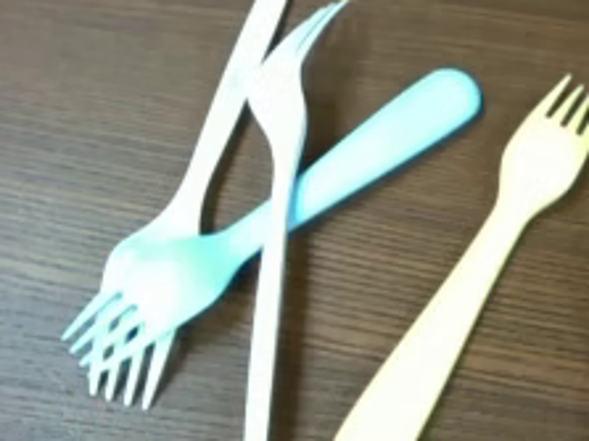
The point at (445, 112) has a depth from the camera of 29.6 centimeters.
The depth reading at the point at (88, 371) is 28.7 centimeters.
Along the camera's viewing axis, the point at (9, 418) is 28.6 centimeters out.
